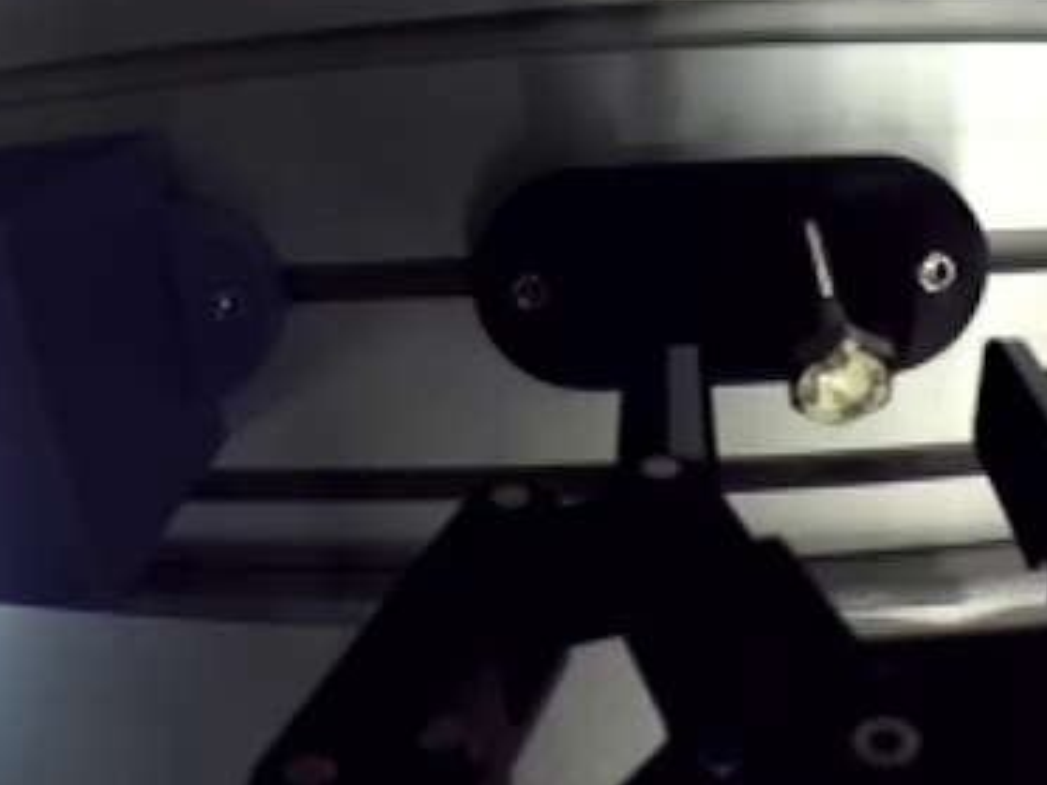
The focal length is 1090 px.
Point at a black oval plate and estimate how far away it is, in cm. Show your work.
Position in the image: (682, 271)
Edges: (468, 283), (991, 261)
Apparent span = sqrt((991 - 468)^2 + (283 - 261)^2) = 523 px
True span: about 10.5 cm
Distance from the camera = focal length * true span / apparent span = 1090 * 10.5 / 523 = 21.9 cm
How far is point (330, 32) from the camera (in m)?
0.214
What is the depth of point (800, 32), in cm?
21.4
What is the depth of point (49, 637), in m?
0.247
